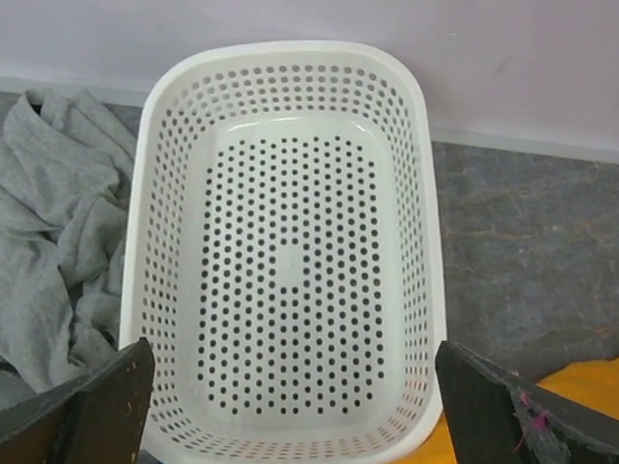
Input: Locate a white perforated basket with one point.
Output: x=420, y=230
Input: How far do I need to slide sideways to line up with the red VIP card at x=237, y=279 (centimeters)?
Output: I'd need a view that shows the red VIP card, and this one doesn't.
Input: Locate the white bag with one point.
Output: I don't see a white bag.
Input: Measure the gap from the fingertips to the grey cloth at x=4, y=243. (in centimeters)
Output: 44.1 cm
